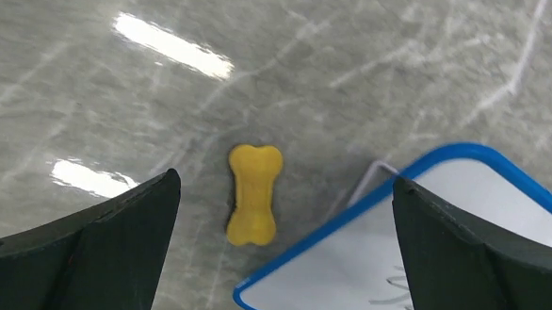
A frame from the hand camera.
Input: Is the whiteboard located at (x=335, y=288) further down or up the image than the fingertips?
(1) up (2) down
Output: (2)
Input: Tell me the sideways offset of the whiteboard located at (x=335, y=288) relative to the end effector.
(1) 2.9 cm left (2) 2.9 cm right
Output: (2)
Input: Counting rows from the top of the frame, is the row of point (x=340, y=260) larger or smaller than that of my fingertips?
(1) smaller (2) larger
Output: (2)
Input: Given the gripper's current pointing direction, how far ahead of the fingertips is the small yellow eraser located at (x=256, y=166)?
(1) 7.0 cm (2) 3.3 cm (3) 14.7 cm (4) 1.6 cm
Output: (1)
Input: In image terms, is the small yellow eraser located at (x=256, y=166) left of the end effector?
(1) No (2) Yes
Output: (2)
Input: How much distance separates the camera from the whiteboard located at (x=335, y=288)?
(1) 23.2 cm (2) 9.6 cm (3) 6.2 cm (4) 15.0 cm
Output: (1)
